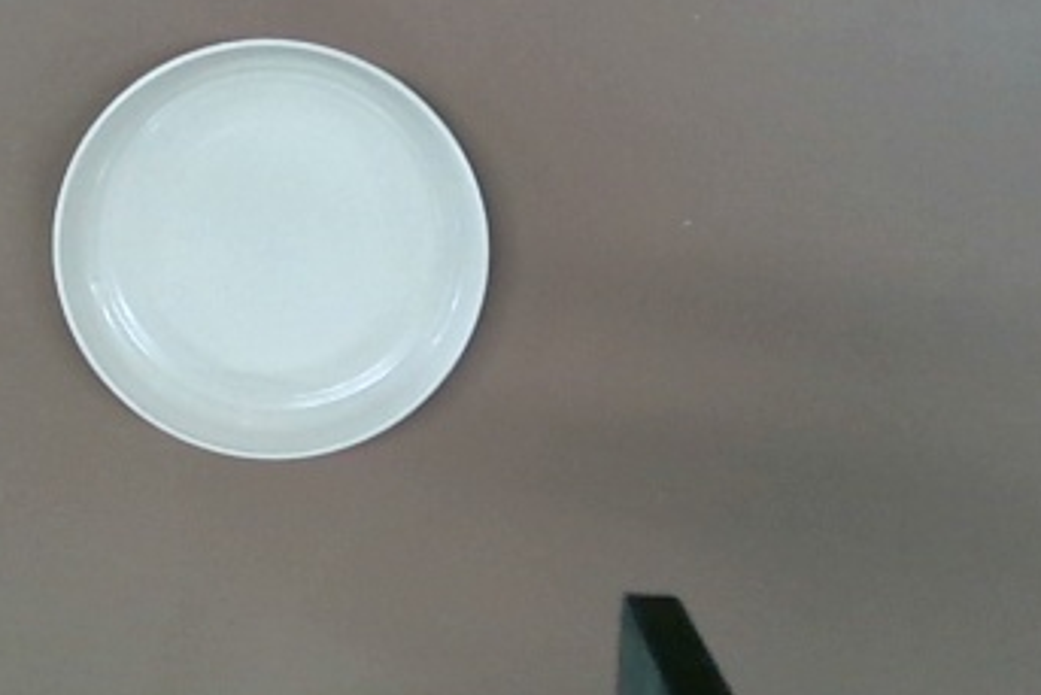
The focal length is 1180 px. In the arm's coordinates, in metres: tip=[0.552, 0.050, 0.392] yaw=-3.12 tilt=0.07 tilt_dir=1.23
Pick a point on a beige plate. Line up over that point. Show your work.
Beige plate: at (271, 253)
Going straight down, the gripper lands at: (352, 167)
Error right in the picture ≈ -0.039 m
Error up in the picture ≈ -0.041 m
Picture right, in the arm's axes = (cos(yaw), sin(yaw)) = (cos(-3.12), sin(-3.12)) = (-1.000, -0.022)
Picture up, in the arm's axes = (-sin(yaw), cos(yaw)) = (0.022, -1.000)
Move = error right * picture right + error up * picture up = -0.039 * (-1.000, -0.022) + (-0.041) * (0.022, -1.000) = (0.038, 0.042) m
Goal = tip + move = (0.552, 0.050) + (0.038, 0.042) = (0.590, 0.092) m
Length of the move = sqrt(0.038^2 + 0.042^2) = 0.057 m
Lined up already (within 0.02 m)? 0.057 >= 0.02, so no
